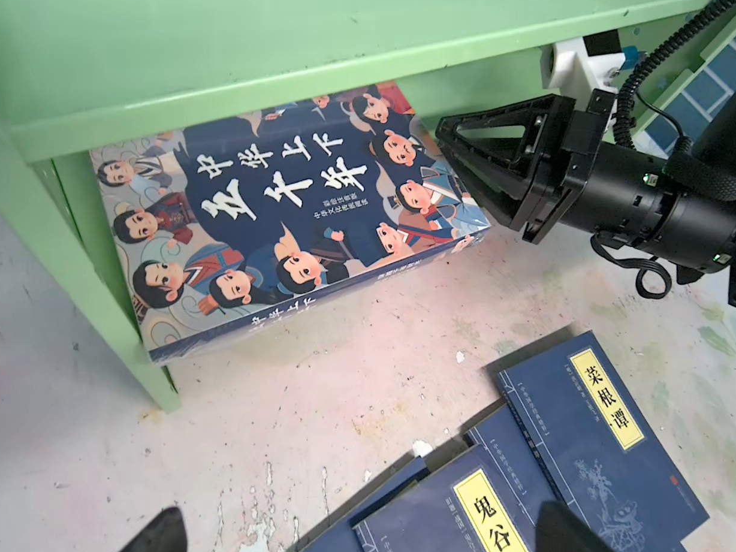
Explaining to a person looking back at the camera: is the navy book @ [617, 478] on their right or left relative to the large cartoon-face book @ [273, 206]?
Left
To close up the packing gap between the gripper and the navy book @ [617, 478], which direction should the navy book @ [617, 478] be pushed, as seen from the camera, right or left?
Left
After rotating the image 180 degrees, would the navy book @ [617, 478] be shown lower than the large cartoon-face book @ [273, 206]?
No
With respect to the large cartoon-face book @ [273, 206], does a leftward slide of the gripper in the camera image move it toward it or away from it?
Toward it
